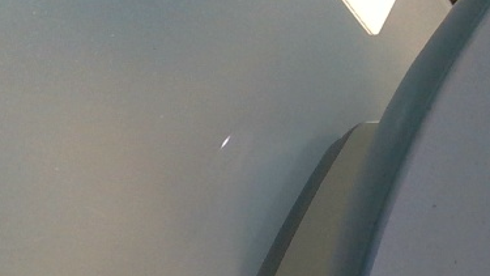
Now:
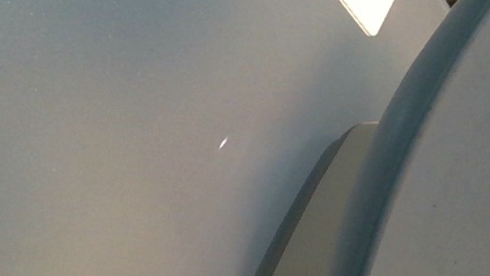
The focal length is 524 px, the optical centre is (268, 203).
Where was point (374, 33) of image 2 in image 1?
[376, 32]
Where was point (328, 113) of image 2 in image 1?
[330, 112]
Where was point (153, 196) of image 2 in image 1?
[155, 195]
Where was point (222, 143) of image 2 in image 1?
[224, 143]
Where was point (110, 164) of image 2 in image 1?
[112, 163]
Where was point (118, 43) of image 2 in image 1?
[120, 42]
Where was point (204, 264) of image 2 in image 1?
[206, 263]
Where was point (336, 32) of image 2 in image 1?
[338, 30]
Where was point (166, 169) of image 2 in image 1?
[168, 168]
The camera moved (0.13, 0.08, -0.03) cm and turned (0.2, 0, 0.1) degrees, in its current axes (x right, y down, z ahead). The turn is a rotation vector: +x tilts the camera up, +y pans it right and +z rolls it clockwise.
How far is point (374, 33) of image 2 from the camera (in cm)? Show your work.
Same point in image 1: (376, 32)
Lens distortion: small
Corrected for the turn = (376, 32) rotated by (-0.2, 0, -0.1) degrees = (376, 34)
Disparity in x = 376 − 374 = 2 px, too small to triangulate
Depth ≈ 55.8 cm
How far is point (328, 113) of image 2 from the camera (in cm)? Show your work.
Same point in image 1: (330, 112)
Lens distortion: small
Corrected for the turn = (330, 112) rotated by (-0.2, 0, -0.1) degrees = (330, 114)
Disparity in x = 330 − 328 = 2 px, too small to triangulate
Depth ≈ 52.0 cm
